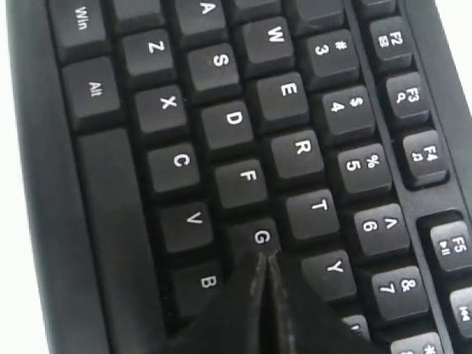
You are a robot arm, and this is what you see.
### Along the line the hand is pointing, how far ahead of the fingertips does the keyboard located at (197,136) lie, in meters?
0.028 meters

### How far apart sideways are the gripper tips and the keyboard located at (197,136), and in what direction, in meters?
left 0.021 meters

